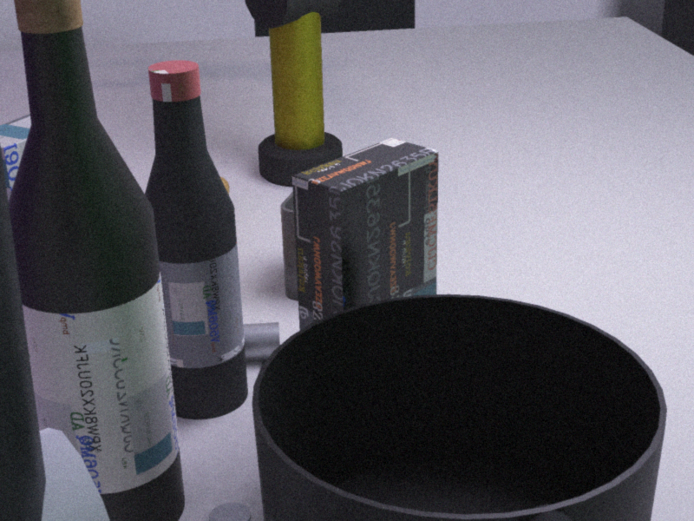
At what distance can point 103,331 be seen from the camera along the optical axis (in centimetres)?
53.3

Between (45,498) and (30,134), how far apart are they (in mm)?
197

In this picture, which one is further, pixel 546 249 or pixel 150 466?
pixel 546 249

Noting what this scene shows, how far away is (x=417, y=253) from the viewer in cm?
64.0

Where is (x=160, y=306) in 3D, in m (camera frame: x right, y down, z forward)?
(-0.099, 0.025, 0.563)

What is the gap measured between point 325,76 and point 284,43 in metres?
0.423

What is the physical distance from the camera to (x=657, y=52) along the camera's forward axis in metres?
1.534

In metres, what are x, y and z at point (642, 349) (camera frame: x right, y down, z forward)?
(0.216, 0.065, 0.776)

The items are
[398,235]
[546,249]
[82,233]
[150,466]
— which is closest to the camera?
[82,233]

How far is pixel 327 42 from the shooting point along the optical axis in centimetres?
163.1

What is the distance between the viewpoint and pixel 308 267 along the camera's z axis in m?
0.611

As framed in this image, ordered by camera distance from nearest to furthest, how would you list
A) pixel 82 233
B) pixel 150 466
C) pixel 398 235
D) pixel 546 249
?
pixel 82 233
pixel 150 466
pixel 398 235
pixel 546 249

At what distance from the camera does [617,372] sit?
561 mm

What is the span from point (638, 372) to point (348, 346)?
0.161 m

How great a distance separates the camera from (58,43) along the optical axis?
1.618 ft

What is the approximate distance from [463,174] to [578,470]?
0.542m

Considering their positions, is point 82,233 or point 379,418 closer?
point 82,233

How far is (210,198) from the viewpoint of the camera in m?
0.653

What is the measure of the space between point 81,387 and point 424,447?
0.713ft

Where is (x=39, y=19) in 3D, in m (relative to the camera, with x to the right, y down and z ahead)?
(-0.141, -0.110, 0.486)

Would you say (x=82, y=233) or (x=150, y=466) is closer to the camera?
(x=82, y=233)

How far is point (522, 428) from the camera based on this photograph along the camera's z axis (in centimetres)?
62.9

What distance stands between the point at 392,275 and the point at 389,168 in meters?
0.067
